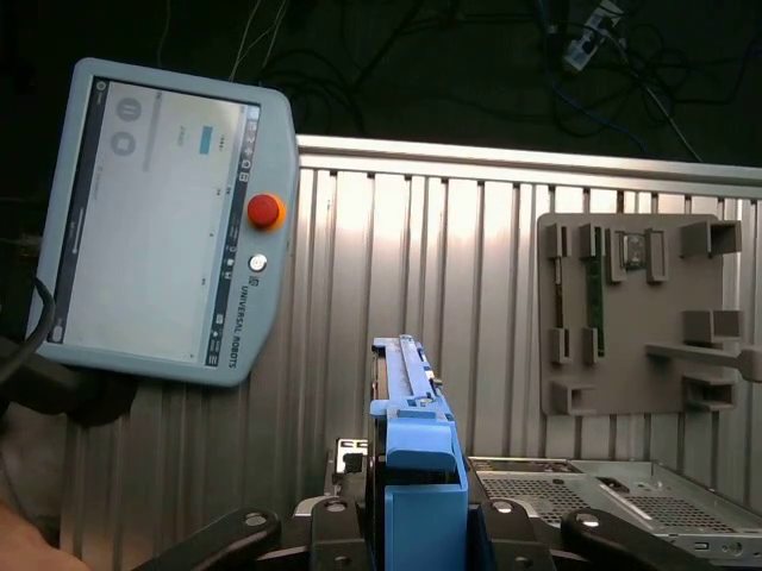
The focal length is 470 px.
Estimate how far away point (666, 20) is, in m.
1.402
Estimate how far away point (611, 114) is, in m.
1.389
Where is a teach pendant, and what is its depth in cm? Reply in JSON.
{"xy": [156, 227], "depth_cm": 45.5}
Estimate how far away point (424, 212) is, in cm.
50.3
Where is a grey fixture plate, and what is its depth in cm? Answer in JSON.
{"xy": [643, 314], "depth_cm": 50.8}
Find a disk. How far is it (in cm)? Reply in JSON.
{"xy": [417, 477], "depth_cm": 11.6}
